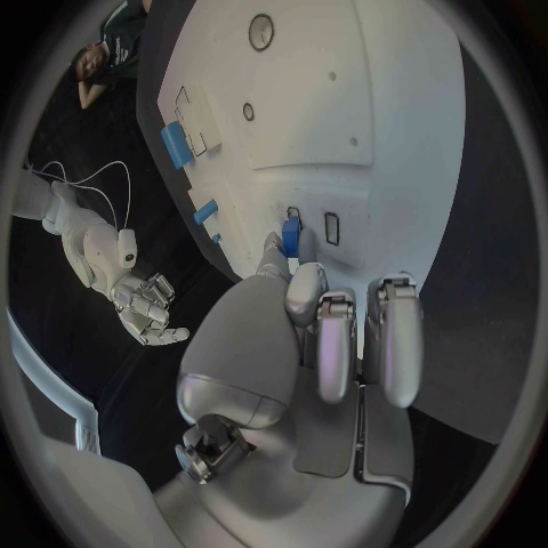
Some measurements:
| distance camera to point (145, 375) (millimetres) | 618 |
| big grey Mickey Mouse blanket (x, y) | not in the image |
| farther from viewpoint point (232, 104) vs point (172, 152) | point (172, 152) |
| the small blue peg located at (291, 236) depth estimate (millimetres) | 125 |
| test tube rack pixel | test tube rack not found |
